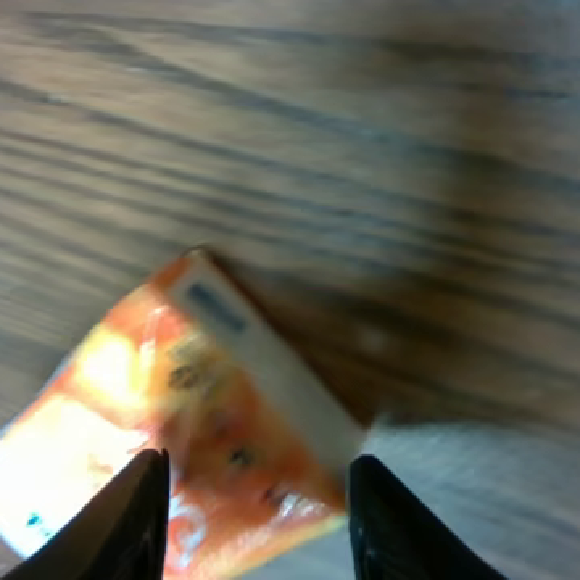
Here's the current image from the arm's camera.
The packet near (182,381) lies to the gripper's left.
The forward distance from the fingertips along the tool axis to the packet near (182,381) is 0.2 in.
